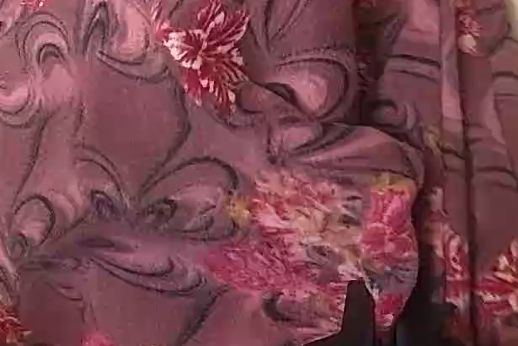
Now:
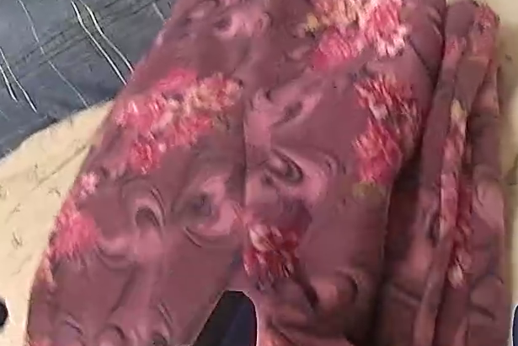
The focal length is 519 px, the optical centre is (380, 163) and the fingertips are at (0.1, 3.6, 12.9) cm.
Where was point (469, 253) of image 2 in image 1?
[475, 19]
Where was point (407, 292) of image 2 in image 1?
[420, 60]
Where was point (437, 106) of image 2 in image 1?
out of view
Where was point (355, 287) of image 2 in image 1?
[345, 72]
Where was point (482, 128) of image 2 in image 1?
out of view
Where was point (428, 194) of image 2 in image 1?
out of view
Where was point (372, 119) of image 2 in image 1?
out of view
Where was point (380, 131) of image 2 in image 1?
out of view
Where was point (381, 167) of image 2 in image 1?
out of view
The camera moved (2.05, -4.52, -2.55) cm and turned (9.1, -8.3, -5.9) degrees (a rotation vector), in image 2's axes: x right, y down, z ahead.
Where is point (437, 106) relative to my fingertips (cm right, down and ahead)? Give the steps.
Same point in image 1: out of view, so can't triangulate
Depth ~ 18.8 cm
Right of the camera = (x - centre x) * depth / focal length = (437 - 380) * 18.8 / 519 = 2.1 cm
Down from the camera = (y - centre y) * depth / focal length = (106 - 163) * 18.8 / 519 = -2.1 cm
From the fingertips = (right, down, depth) - fingertips = (2.1, -2.1, 18.8) - (0.1, 3.6, 12.9) = (2.0, -5.7, 5.9) cm
Between the fingers? no
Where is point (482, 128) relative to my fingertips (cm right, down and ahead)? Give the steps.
Same point in image 1: out of view, so can't triangulate
Depth ~ 19.1 cm
Right of the camera = (x - centre x) * depth / focal length = (482 - 380) * 19.1 / 519 = 3.8 cm
Down from the camera = (y - centre y) * depth / focal length = (128 - 163) * 19.1 / 519 = -1.3 cm
From the fingertips = (right, down, depth) - fingertips = (3.8, -1.3, 19.1) - (0.1, 3.6, 12.9) = (3.7, -4.9, 6.2) cm
Between the fingers? no
